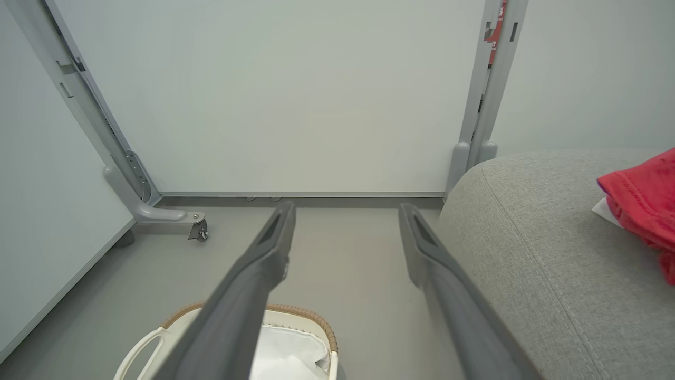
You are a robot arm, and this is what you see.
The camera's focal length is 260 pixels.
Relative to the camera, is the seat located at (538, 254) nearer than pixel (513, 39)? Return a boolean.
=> True
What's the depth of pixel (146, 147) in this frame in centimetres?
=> 76.2 cm.
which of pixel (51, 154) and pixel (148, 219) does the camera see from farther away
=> Pixel (148, 219).
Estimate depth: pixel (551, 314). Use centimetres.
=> 22.0 cm.
